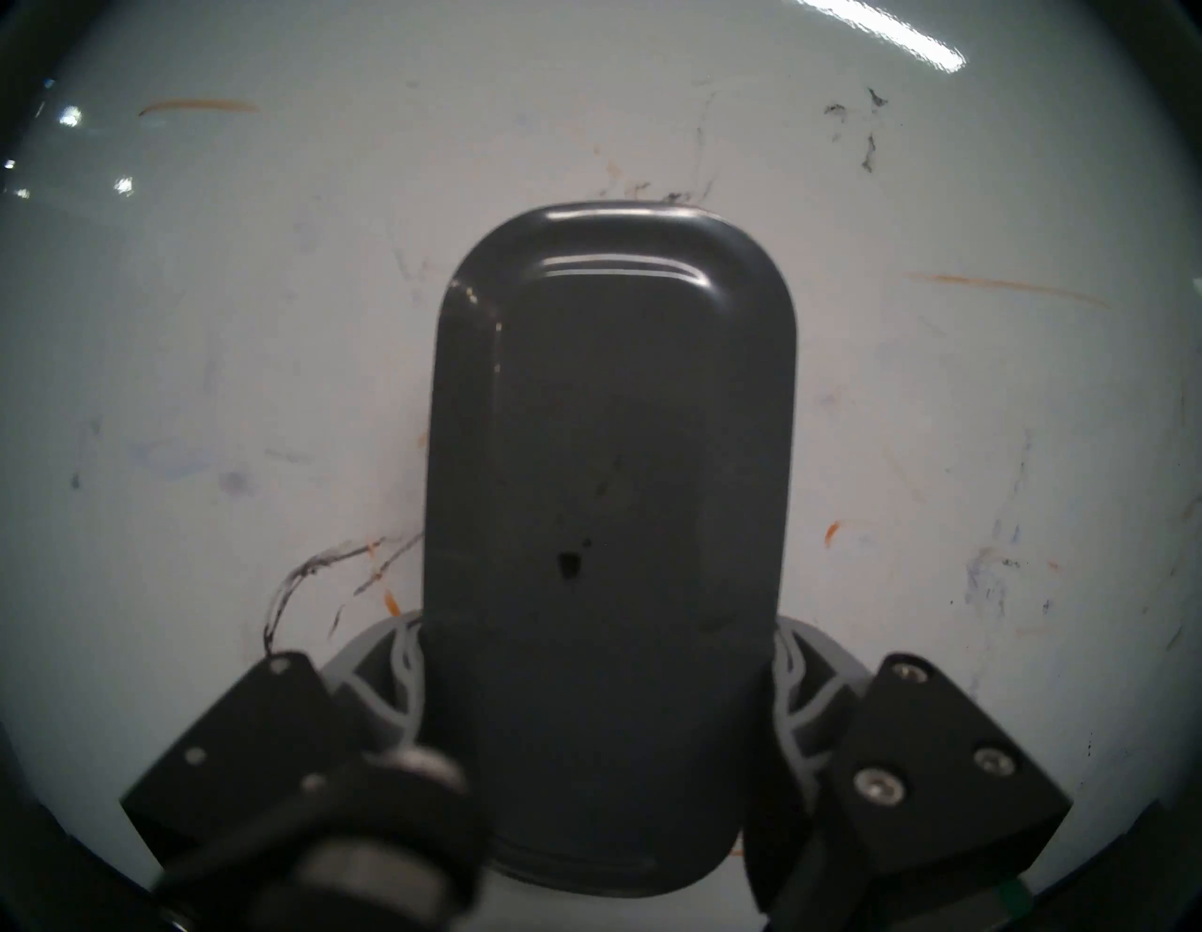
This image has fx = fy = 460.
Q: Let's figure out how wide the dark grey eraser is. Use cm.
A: 7.0 cm
